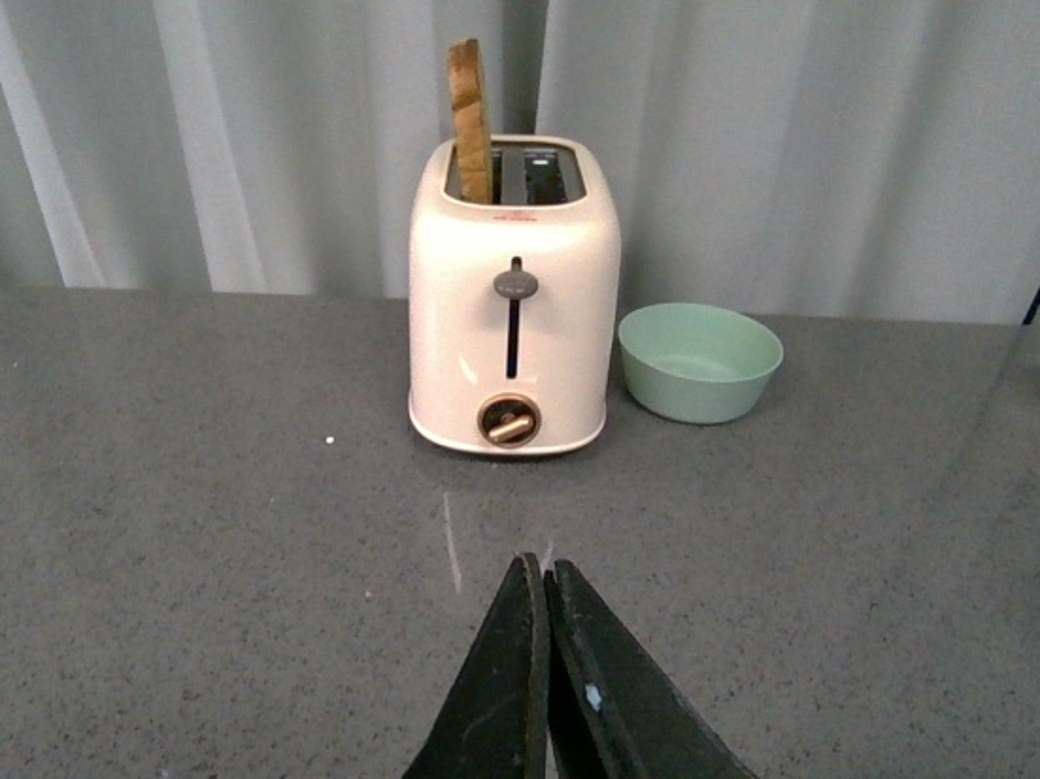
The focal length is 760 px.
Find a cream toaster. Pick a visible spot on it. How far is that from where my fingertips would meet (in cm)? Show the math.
Where the fingertips would meet: pixel (535, 583), depth ~ 10.2 cm
Cream toaster: pixel (514, 274), depth ~ 40.9 cm
Forward = object depth - fingertip depth = 40.9 - 10.2 = 30.7 cm
Right of the fingertips ~ 1.6 cm
Down from the fingertips ~ -10.3 cm
Total distance = sqrt(forward**2 + right**2 + down**2) = sqrt(30.7**2 + 1.6**2 + (-10.3)**2) = 32.4 cm
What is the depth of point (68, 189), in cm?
66.6
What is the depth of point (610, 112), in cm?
62.3
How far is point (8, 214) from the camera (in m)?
0.720
